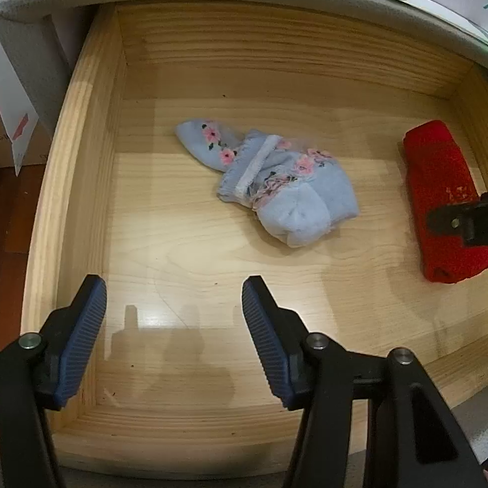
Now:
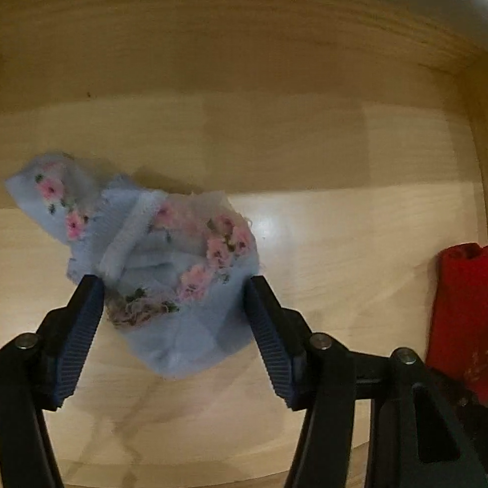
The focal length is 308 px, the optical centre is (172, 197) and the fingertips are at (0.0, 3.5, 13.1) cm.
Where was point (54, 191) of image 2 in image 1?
[214, 135]
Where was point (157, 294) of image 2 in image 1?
[283, 172]
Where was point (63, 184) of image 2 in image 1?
[219, 133]
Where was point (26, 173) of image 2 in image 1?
[194, 121]
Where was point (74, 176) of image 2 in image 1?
[224, 132]
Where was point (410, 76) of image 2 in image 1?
[419, 101]
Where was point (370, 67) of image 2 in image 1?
[392, 95]
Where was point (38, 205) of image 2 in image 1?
[201, 144]
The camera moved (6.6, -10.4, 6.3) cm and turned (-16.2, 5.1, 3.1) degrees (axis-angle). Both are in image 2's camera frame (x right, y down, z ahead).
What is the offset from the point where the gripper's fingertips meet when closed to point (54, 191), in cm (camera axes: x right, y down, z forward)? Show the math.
Same point in image 1: (214, 135)
Lens distortion: small
Corrected for the turn = (214, 135) rotated by (16.2, -5.1, -3.1) degrees = (183, 35)
Parallax in y = 35 - 191 = -156 px
Pixels from centre = 35 - 197 = -162 px
Depth = (focal length * move down - pixels from centre * move ahead) / parallax = (308 * (-10.4) - (-162) * 6.3) / (-156) = (-3203.2 - (-1020.6)) / (-156) = -2182.6 / (-156) = 14.0 cm
Right of the camera ~ -5.7 cm
Down from the camera ~ -0.3 cm
Offset = (right, down, depth) - fingertips = (-5.7, -0.3, 14.0) - (0.0, 3.5, 13.1) = (-5.7, -3.8, 0.9) cm
Is that point where the fingertips would close? no
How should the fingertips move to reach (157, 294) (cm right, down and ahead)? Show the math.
Same point in image 1: (283, 172)
Lens distortion: small
Corrected for the turn = (283, 172) rotated by (16.2, -5.1, -3.1) degrees = (255, 76)
Parallax in y = 76 - 294 = -218 px
Pixels from centre = 76 - 197 = -121 px
Depth = (focal length * move down - pixels from centre * move ahead) / parallax = (308 * (-10.4) - (-121) * 6.3) / (-218) = (-3203.2 - (-762.3)) / (-218) = -2440.9 / (-218) = 11.2 cm
Right of the camera ~ -0.6 cm
Down from the camera ~ 3.7 cm
Offset = (right, down, depth) - fingertips = (-0.6, 3.7, 11.2) - (0.0, 3.5, 13.1) = (-0.6, 0.2, -1.9) cm
Is that point where the fingertips would close? yes
